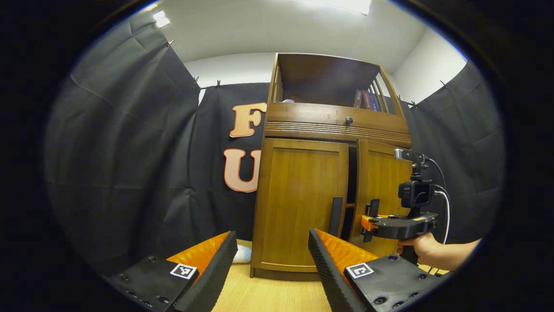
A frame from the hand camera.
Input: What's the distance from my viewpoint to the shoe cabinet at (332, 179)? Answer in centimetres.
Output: 44.8 cm
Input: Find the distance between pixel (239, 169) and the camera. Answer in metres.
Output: 0.993 m
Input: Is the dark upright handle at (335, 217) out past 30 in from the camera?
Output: no
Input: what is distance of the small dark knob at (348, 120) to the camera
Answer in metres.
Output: 0.471 m
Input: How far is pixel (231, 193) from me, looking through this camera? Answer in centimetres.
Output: 98.9 cm
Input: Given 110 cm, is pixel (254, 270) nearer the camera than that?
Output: yes
